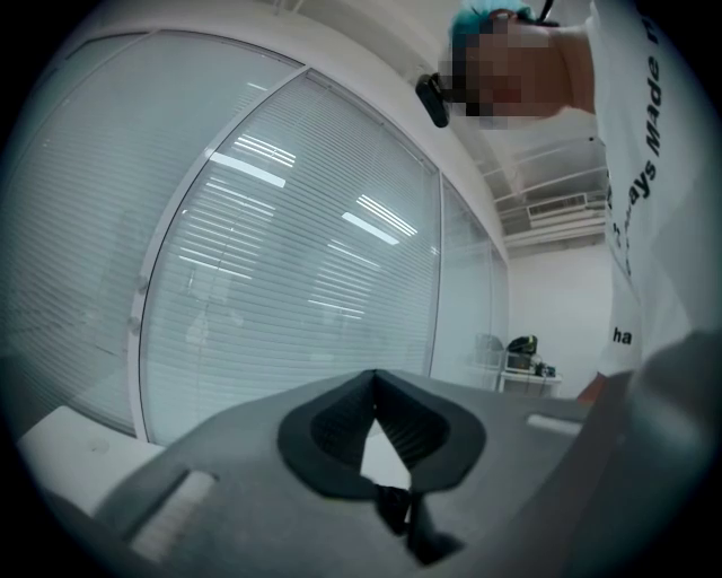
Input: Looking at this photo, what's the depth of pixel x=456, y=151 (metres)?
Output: 1.675
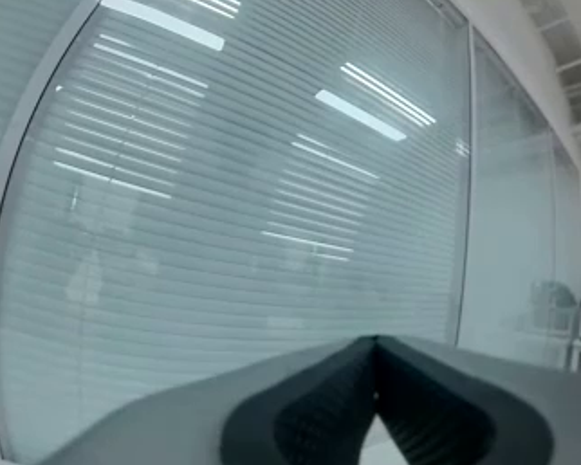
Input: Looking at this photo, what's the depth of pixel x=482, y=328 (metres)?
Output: 0.961
